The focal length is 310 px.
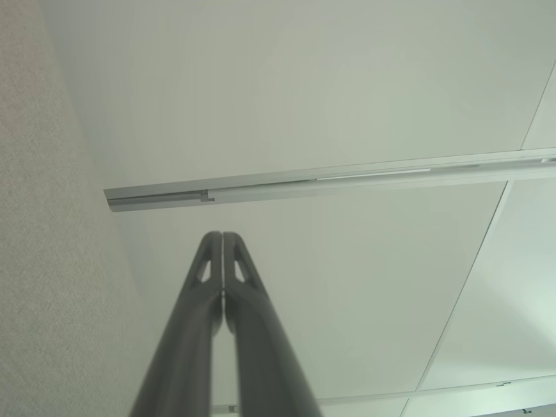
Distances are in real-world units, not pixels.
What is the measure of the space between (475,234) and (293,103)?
1.909 ft

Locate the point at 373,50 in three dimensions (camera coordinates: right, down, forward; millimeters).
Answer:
(161, -271, 557)

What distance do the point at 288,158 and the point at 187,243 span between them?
31.6cm

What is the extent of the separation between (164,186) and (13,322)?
0.48m

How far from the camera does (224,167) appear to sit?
0.65m

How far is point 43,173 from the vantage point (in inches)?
9.48

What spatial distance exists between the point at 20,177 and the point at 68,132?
0.341 ft

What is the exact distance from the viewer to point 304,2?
505 mm

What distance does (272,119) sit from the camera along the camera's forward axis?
1.997 ft

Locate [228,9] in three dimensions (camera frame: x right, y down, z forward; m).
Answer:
(-0.080, -0.327, 0.497)

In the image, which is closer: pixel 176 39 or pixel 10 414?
pixel 10 414

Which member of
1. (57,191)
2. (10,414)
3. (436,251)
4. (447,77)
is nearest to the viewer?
(10,414)

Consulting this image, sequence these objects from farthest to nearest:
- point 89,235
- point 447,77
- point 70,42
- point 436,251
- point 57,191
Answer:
point 436,251 → point 447,77 → point 70,42 → point 89,235 → point 57,191

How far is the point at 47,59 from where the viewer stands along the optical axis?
0.27m

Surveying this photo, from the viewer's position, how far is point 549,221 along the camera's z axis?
0.86 metres

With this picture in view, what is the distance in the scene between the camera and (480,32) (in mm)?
564

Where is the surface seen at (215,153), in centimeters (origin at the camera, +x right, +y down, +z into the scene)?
(-12.8, -11.1, 63.2)

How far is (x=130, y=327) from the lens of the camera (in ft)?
1.39

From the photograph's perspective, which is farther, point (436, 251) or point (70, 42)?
point (436, 251)

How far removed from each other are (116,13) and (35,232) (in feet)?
1.42

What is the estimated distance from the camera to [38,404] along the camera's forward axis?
0.682 ft

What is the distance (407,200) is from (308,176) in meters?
0.24

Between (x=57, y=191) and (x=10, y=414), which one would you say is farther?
(x=57, y=191)
